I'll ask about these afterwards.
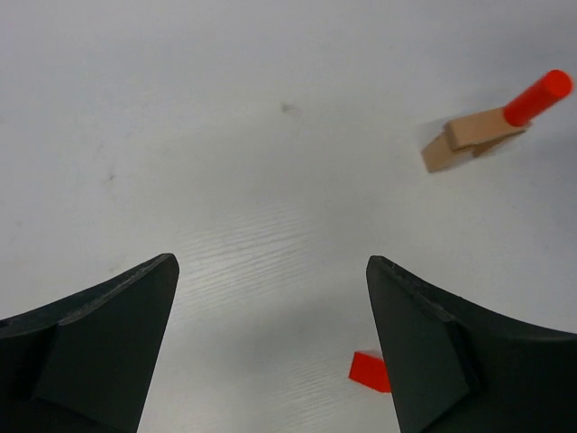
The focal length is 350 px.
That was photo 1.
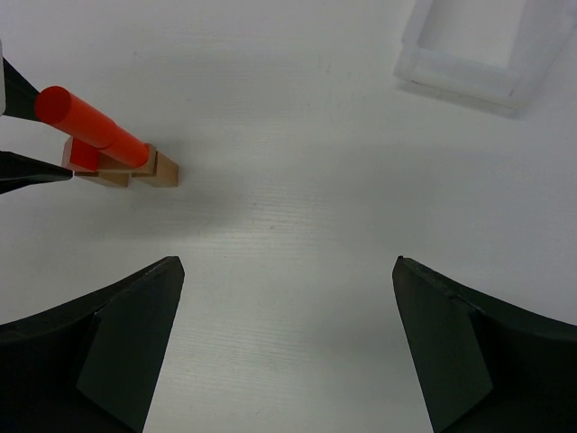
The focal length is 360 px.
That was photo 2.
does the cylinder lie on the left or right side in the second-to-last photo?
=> right
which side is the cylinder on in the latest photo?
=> left
